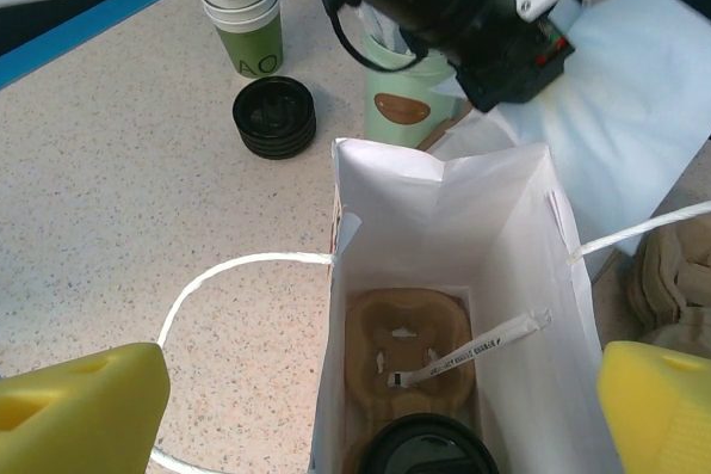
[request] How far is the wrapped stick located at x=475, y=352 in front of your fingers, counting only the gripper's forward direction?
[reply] 15.8 cm.
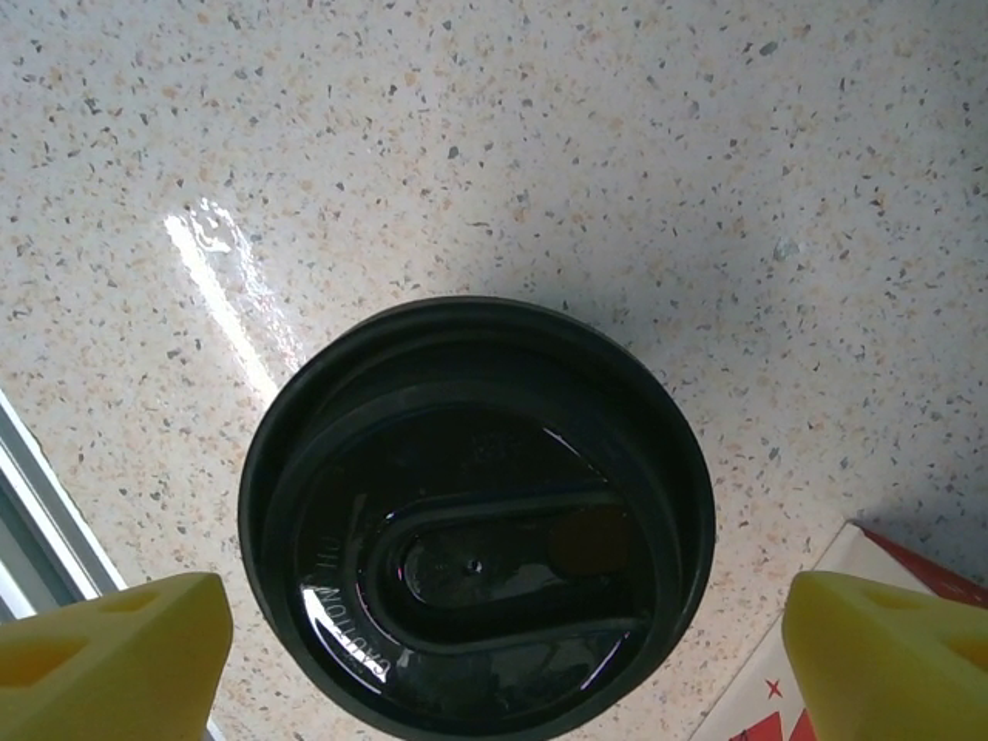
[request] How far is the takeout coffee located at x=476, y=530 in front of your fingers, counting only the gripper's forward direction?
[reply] 1.1 cm.
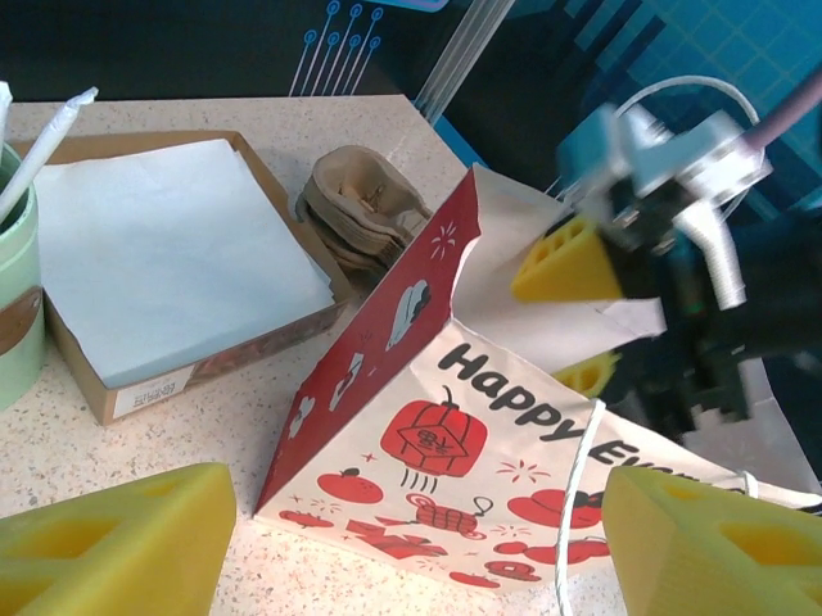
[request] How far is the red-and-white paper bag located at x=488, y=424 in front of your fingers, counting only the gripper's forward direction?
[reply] 10.0 cm.
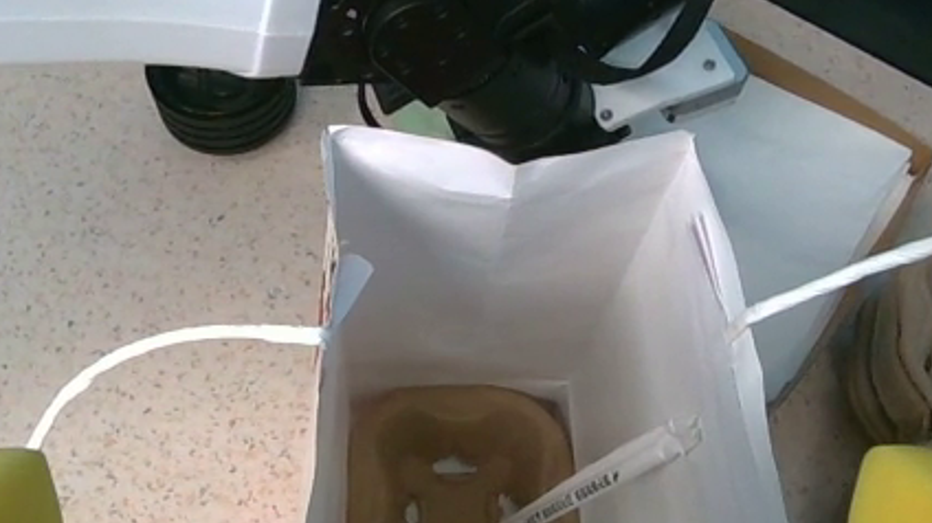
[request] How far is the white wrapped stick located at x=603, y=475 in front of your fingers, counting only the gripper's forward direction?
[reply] 15.4 cm.
